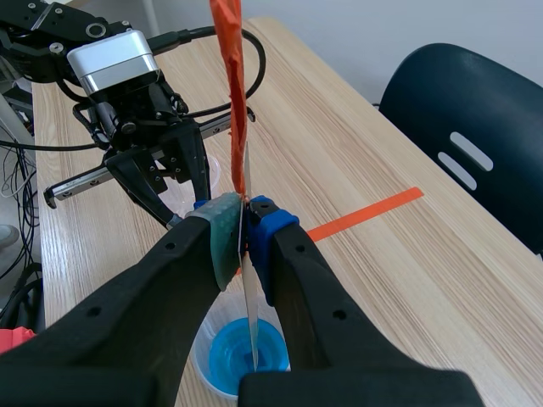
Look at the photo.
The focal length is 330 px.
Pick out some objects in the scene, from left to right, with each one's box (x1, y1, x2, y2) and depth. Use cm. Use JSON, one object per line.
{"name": "clear plastic cup", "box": [160, 155, 221, 218], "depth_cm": 50.8}
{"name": "clear plastic cup", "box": [190, 293, 289, 400], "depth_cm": 35.0}
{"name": "orange tape strip", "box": [307, 187, 423, 242], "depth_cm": 48.0}
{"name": "dark blue chair", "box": [379, 44, 543, 254], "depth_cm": 56.0}

